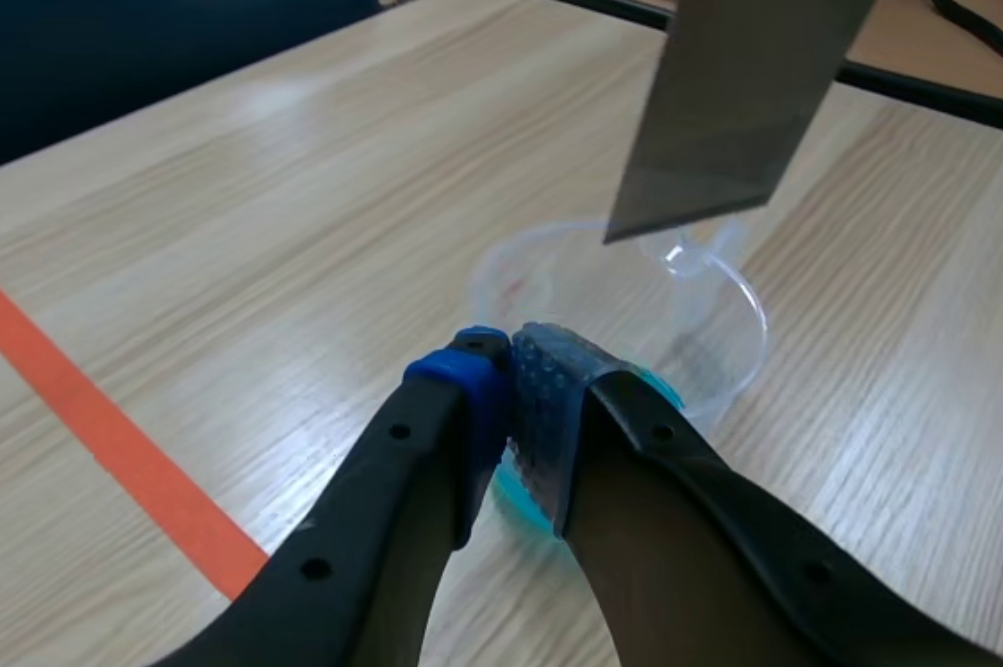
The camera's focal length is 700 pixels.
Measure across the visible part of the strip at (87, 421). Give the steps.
Physical size ≈ 2.0 cm
Edges: (75, 434), (109, 400)
Size in pixels = √((109 − 75)² + (434 − 400)²) = 48 px
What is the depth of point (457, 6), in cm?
64.8
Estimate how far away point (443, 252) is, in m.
0.39
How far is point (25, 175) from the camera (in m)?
0.45
